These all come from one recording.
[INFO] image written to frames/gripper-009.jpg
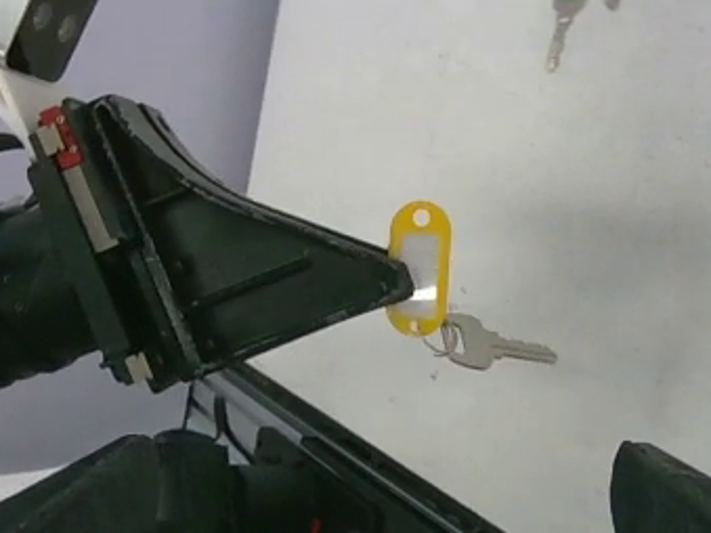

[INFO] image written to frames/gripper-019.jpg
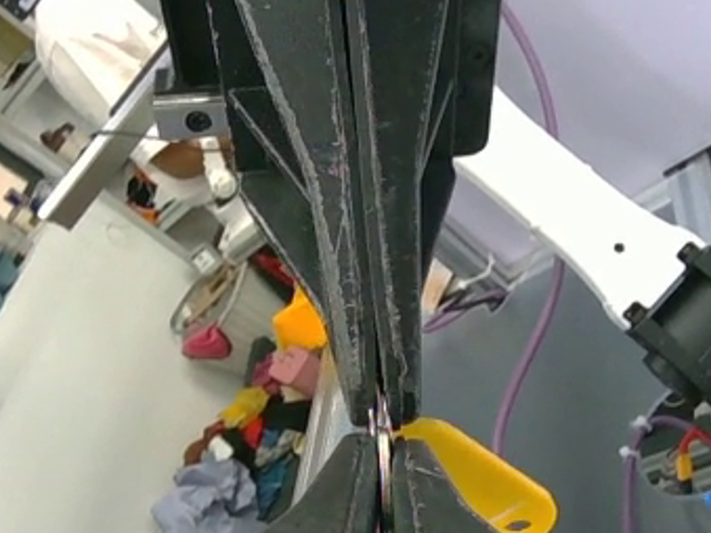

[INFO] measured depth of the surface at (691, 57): 700 mm
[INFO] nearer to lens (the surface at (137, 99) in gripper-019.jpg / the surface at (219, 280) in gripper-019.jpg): the surface at (137, 99) in gripper-019.jpg
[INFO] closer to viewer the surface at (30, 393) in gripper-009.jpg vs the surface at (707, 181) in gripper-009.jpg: the surface at (707, 181) in gripper-009.jpg
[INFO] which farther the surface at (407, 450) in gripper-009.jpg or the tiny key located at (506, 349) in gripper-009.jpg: the surface at (407, 450) in gripper-009.jpg
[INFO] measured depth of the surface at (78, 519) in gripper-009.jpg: 109 mm
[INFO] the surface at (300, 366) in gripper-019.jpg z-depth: 2628 mm
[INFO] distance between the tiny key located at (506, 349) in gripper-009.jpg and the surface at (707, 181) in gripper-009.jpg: 145 mm
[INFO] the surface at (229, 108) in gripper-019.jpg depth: 182 mm
